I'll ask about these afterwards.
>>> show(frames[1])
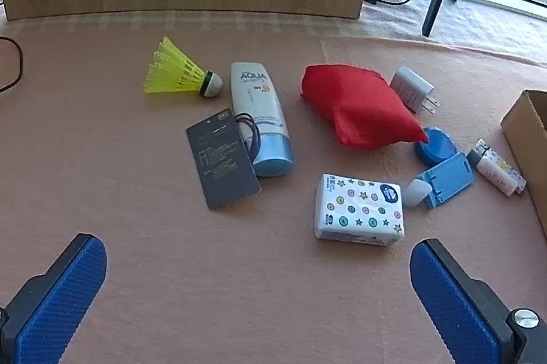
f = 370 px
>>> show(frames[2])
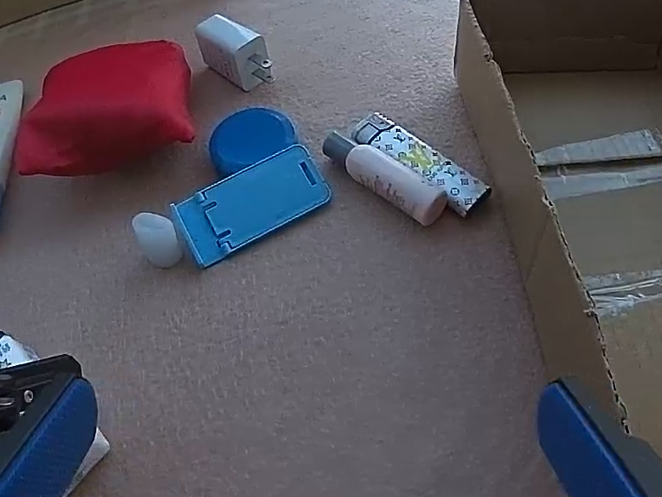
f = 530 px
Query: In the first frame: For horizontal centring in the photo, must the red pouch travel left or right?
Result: left
